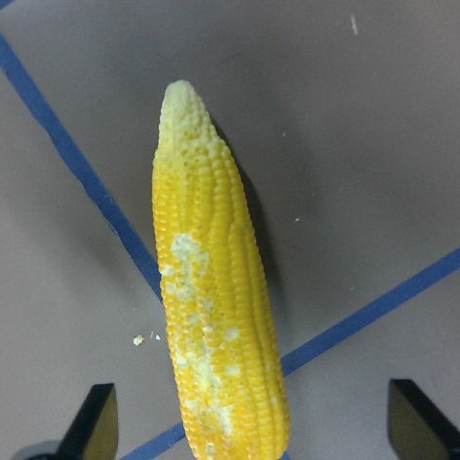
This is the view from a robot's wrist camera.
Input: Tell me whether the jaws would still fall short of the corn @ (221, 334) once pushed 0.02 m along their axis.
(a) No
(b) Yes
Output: b
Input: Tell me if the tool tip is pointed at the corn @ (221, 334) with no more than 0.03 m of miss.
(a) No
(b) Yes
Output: b
